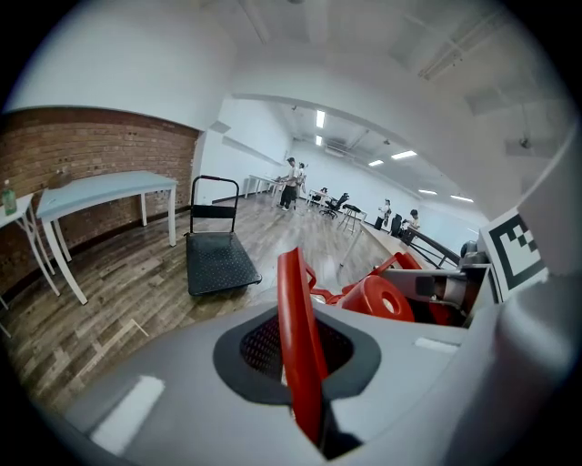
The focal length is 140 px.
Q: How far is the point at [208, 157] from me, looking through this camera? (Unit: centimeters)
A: 193.3 cm.
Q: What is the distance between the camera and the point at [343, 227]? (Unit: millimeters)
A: 4408 mm.
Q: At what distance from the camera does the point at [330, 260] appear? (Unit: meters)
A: 2.103 m.
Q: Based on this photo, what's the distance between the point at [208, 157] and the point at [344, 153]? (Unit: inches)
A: 233.7 in.
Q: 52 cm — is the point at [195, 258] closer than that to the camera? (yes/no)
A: No.
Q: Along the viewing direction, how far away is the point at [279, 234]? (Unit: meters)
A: 2.422 m.
